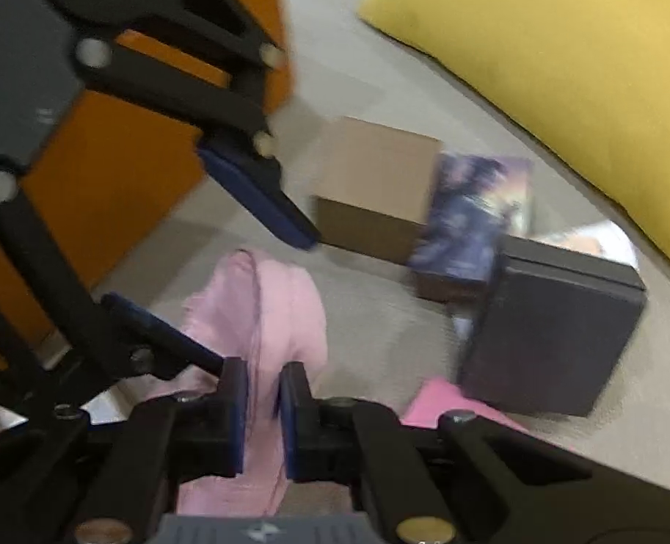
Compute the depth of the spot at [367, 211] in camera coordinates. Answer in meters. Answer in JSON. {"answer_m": 0.283}
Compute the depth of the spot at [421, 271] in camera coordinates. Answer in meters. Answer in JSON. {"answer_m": 0.281}
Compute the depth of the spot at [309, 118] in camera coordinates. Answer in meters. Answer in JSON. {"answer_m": 0.365}
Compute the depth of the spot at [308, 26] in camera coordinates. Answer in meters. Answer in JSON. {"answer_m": 0.423}
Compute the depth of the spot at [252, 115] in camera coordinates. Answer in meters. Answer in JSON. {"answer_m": 0.163}
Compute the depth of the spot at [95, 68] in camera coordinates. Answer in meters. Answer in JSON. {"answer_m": 0.118}
